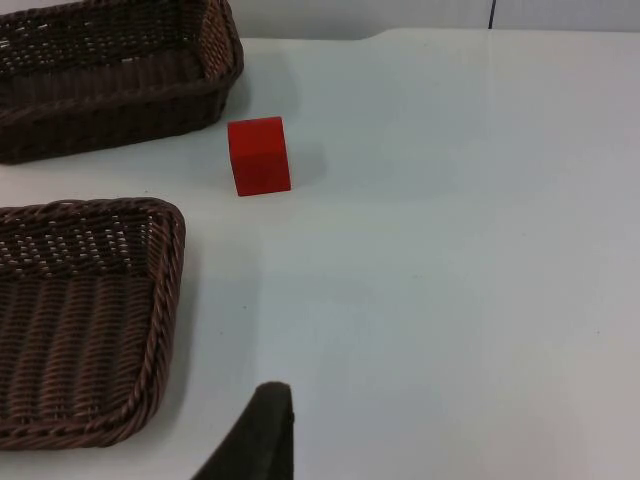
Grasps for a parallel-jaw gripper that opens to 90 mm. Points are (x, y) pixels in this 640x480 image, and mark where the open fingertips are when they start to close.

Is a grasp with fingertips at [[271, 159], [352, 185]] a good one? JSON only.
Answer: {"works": false, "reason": "finger_hits_object"}

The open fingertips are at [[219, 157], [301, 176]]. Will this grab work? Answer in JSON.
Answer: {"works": true}

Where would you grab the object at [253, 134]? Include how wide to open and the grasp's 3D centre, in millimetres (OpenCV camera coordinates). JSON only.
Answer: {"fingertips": [[221, 167], [298, 157]], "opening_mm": 71, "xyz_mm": [-54, -87, 560]}

